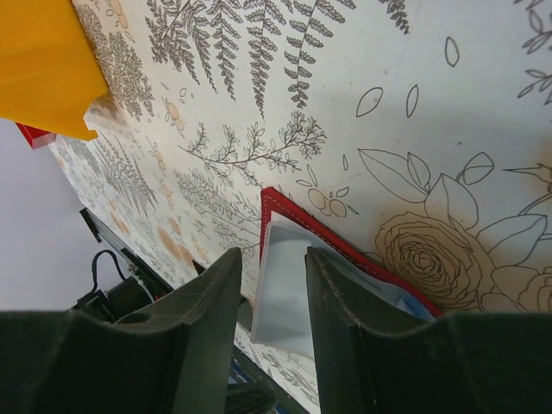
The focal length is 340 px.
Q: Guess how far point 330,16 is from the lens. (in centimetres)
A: 9.4
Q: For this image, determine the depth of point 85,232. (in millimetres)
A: 781
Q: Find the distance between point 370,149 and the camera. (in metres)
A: 0.107
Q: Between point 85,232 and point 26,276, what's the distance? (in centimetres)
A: 14.5
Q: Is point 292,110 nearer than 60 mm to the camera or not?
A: no
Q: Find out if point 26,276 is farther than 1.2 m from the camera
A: no
